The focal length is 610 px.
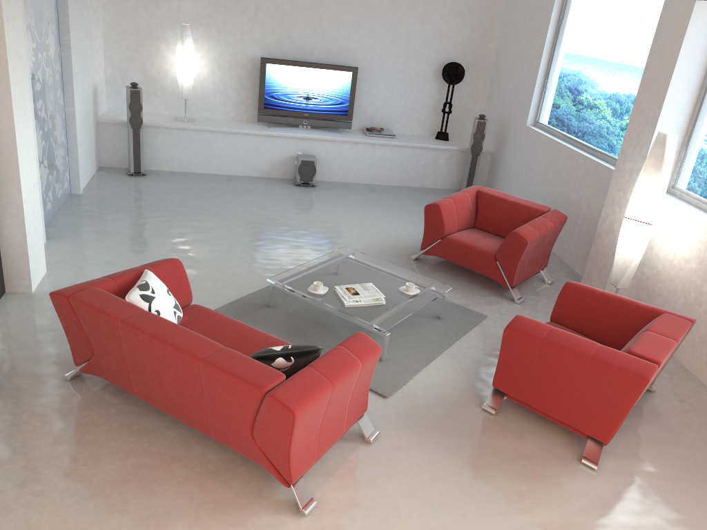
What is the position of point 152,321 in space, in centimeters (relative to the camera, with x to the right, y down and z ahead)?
(-111, 31, 336)

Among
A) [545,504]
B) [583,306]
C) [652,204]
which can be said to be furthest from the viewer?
[652,204]

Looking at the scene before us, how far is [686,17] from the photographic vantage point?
495 cm

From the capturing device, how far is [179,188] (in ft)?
25.5

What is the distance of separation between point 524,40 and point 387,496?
22.2ft

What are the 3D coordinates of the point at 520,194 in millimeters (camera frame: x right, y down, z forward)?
(2214, -940, 8129)

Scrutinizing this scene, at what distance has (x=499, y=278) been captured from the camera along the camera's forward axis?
19.3 ft

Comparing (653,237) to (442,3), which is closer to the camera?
(653,237)

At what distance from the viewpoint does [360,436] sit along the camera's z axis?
3.82 meters

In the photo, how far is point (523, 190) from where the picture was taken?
8061 mm

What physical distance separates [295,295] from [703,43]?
392 centimetres

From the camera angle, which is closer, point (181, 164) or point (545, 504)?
point (545, 504)

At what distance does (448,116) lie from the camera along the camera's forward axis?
9109mm

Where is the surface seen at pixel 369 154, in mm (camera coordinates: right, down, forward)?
(223, -1579, 8778)

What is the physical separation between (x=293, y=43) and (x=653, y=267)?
5.60 metres

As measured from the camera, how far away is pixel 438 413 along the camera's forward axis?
13.5 feet

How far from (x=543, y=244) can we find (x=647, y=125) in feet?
4.61

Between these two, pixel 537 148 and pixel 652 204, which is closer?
pixel 652 204

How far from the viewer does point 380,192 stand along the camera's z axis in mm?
8612

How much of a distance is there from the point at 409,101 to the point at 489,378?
5.64 metres

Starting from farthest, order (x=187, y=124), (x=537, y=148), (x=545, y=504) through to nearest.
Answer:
(x=187, y=124) > (x=537, y=148) > (x=545, y=504)

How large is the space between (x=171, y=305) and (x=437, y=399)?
6.26 feet

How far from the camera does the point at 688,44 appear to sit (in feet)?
16.4
